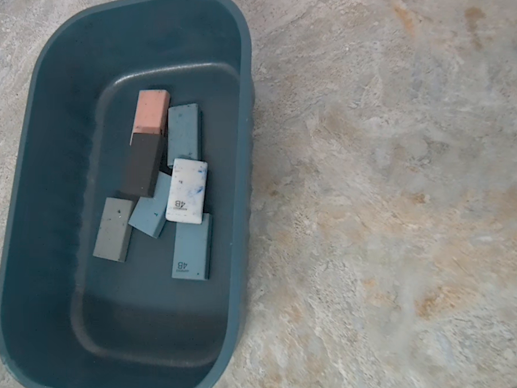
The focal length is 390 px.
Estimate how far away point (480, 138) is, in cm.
24.4
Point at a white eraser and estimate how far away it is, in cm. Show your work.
Location: (190, 171)
Opposite edges: (183, 222), (190, 160)
Apparent size = sqrt((190 - 183)**2 + (222 - 160)**2) = 62 px
Actual size ~ 4.5 cm
Depth = focal length * actual size / apparent size = 390 * 4.5 / 62 = 28.3 cm
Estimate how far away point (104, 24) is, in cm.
28.4
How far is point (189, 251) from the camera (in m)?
0.274
